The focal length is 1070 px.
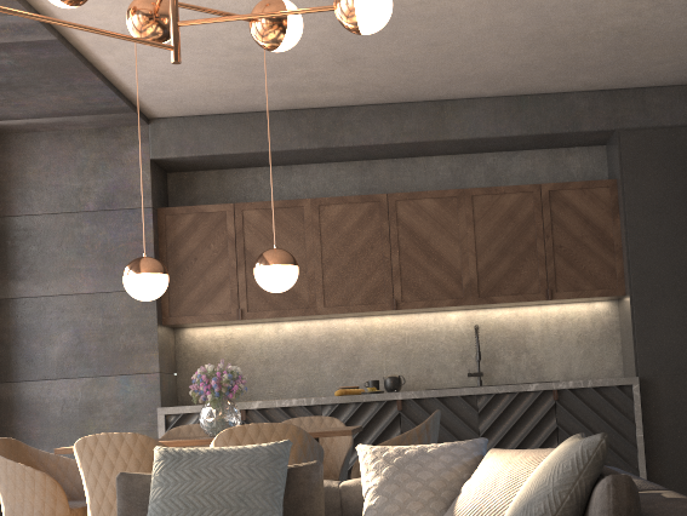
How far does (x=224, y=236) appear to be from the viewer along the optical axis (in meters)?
7.98

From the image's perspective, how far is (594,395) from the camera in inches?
291

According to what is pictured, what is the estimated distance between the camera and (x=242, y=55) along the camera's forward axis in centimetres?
669

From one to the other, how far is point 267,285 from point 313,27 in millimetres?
1574

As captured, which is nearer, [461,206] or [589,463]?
[589,463]

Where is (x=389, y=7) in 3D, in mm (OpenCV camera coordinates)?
(151, -803, 3494)

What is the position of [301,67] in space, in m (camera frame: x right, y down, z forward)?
(-0.26, -1.21, 6.96)

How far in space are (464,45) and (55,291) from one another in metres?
3.45

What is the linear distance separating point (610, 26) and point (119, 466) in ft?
12.5

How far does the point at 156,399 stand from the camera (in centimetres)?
773

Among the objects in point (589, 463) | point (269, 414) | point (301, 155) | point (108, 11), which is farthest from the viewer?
point (301, 155)

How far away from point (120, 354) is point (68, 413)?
556 millimetres

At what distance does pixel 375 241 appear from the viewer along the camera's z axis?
25.9 ft

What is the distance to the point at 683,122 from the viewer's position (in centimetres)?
766

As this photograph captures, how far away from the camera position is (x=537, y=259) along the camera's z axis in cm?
776

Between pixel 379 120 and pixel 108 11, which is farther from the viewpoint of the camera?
pixel 379 120

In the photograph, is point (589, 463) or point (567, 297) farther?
point (567, 297)

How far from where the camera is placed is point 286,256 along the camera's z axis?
5.73 m

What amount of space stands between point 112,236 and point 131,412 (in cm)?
127

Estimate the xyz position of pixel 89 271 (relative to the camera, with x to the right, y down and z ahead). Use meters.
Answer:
(-1.82, 0.11, 7.89)

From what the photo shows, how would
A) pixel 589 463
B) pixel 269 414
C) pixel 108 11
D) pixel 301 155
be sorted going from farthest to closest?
pixel 301 155
pixel 269 414
pixel 108 11
pixel 589 463

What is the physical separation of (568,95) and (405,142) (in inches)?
48.8

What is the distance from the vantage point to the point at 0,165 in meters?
8.05
